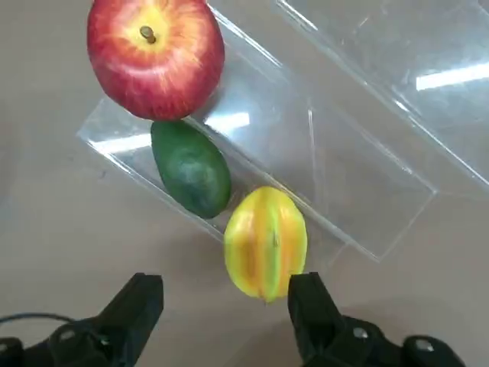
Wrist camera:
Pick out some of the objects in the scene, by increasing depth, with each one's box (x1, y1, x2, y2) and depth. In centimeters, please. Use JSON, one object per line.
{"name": "red apple", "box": [87, 0, 225, 120], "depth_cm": 15.4}
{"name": "green avocado", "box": [151, 121, 231, 219], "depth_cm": 23.9}
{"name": "yellow star fruit", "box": [224, 187, 307, 302], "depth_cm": 24.6}
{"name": "clear plastic container", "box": [276, 0, 489, 188], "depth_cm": 32.0}
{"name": "clear plastic container", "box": [79, 9, 436, 260], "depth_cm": 32.0}

